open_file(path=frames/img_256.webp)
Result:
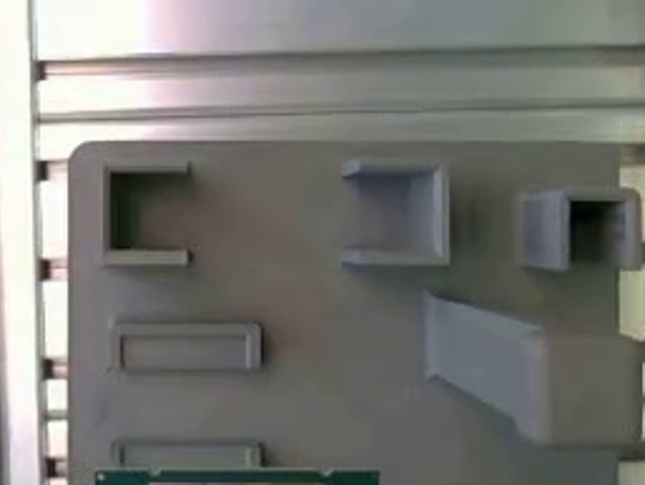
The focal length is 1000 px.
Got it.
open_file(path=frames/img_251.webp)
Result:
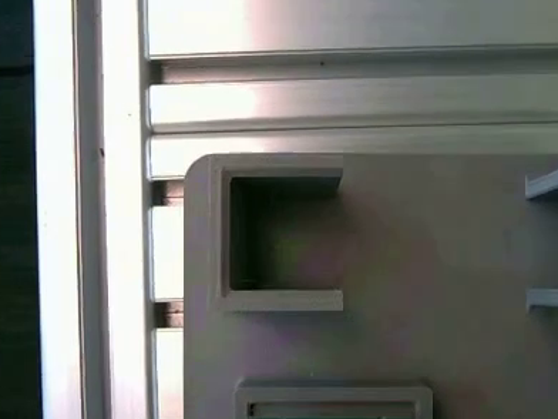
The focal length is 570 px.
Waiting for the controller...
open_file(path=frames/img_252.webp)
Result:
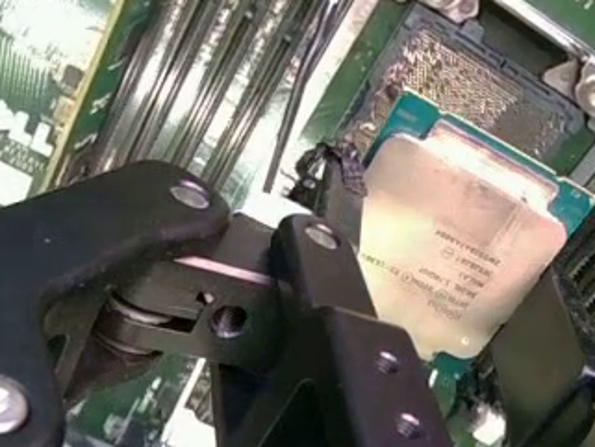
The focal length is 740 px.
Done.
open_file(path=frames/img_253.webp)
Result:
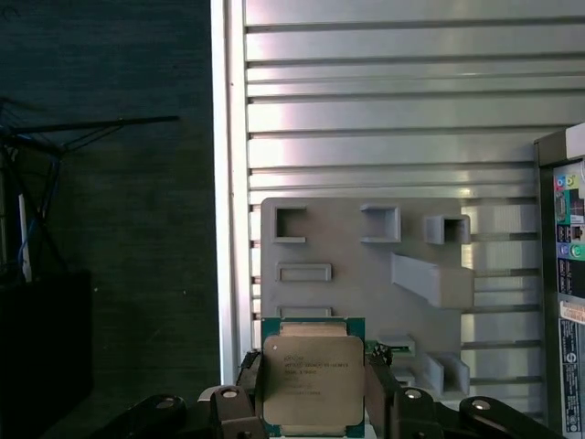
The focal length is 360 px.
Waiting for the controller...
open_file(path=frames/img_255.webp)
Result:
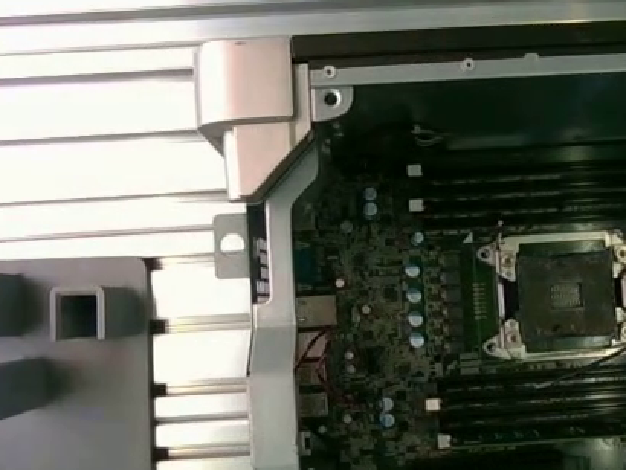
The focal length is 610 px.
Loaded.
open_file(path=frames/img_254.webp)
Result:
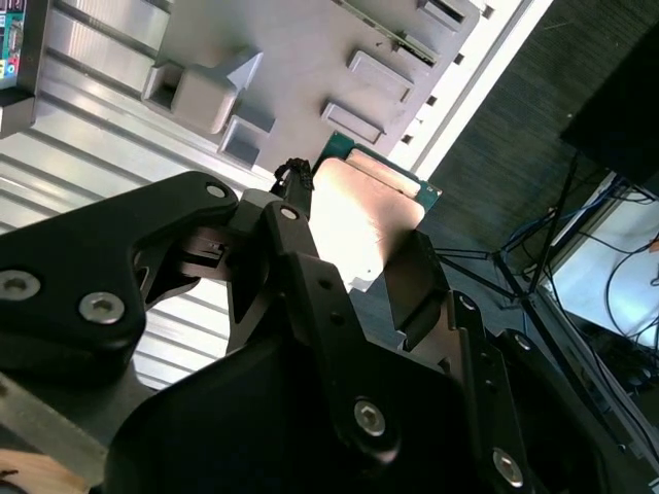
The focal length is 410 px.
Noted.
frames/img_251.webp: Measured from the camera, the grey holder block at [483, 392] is 172 millimetres away.
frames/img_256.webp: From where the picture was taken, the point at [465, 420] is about 406 millimetres away.
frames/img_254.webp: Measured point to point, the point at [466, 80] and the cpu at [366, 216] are 265 millimetres apart.
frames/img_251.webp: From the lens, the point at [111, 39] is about 197 millimetres away.
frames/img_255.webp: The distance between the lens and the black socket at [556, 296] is 349 millimetres.
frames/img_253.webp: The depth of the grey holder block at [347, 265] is 391 millimetres.
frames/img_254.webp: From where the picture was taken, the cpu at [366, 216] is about 151 millimetres away.
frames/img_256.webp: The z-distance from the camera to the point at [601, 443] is 267 millimetres.
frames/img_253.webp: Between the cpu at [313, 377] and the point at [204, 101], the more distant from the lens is the point at [204, 101].
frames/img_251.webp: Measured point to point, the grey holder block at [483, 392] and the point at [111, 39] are 169 millimetres apart.
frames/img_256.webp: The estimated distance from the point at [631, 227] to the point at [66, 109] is 217 millimetres.
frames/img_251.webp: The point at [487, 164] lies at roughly 181 millimetres from the camera.
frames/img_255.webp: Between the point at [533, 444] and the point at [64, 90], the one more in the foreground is the point at [533, 444].
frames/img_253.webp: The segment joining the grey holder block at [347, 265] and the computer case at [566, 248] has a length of 221 millimetres.
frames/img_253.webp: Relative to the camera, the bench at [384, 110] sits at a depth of 397 millimetres.
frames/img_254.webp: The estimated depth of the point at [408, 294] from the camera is 141 millimetres.
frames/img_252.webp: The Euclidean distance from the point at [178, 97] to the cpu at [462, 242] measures 83 millimetres.
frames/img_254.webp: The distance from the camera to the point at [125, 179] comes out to 401 millimetres.
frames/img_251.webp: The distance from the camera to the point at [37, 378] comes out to 1005 millimetres.
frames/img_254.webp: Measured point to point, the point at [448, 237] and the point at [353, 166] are 1320 millimetres apart.
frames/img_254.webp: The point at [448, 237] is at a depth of 1400 millimetres.
